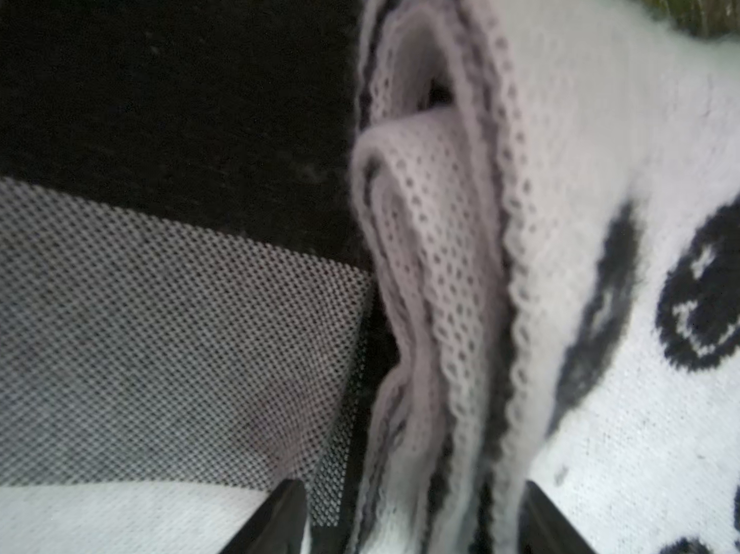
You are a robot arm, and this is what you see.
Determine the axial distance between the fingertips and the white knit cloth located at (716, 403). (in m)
0.055

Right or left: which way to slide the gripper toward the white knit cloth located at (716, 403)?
right

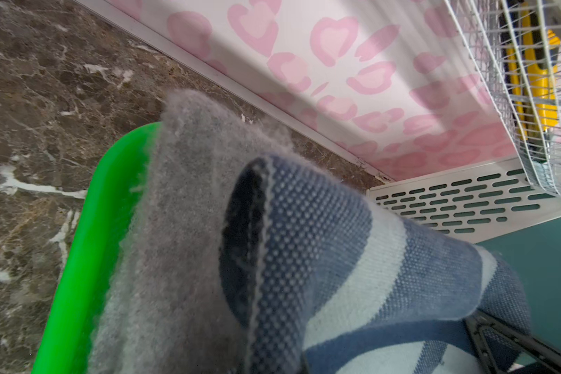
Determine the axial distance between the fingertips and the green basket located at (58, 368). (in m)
0.013

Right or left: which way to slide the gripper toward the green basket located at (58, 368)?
left

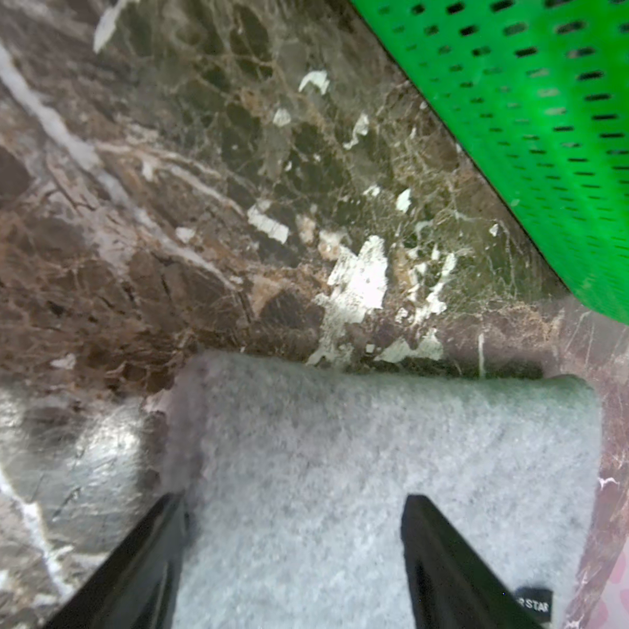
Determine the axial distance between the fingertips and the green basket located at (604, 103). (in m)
0.049

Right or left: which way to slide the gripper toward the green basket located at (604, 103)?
right

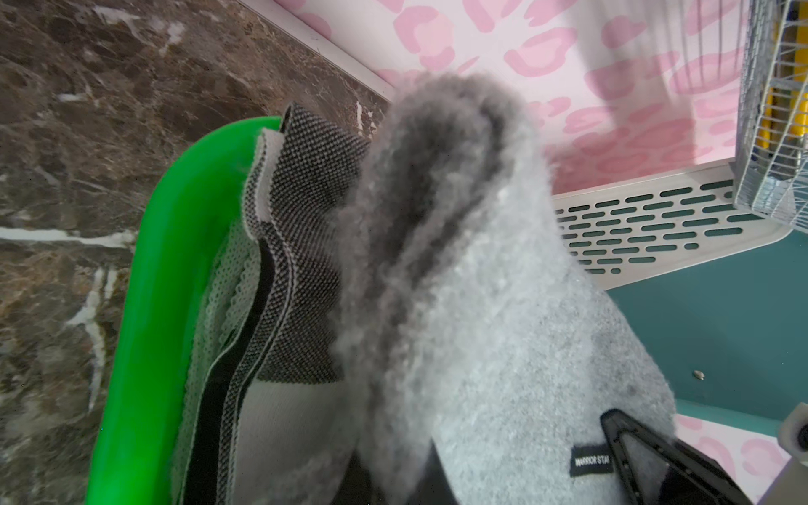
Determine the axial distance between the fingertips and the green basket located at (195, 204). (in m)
0.044

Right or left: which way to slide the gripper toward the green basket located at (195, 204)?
left

